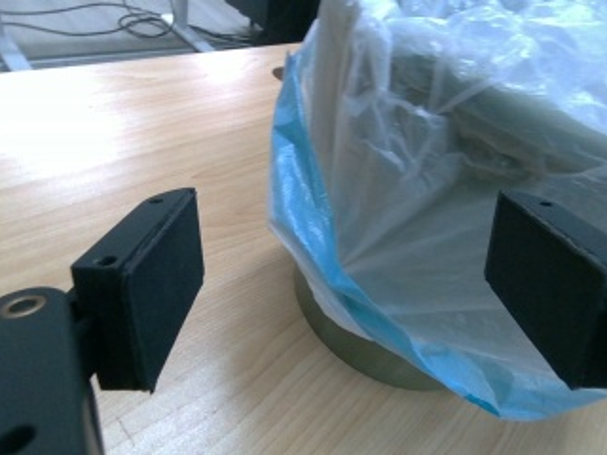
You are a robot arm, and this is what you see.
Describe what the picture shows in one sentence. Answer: A round container lined with a translucent plastic bag with a blue edge stands on a light wooden surface, with black gripper fingers on either side of the view.
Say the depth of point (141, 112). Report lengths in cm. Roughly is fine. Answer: 41cm
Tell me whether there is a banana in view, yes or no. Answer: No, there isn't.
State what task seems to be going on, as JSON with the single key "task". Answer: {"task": "handling a plastic bag lining a round container"}
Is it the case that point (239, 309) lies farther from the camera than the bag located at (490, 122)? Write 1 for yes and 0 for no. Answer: 1
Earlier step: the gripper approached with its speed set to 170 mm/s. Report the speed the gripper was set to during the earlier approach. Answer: The gripper's speed was set to 170 mm/s.
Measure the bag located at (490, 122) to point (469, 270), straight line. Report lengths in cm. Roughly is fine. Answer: 6cm
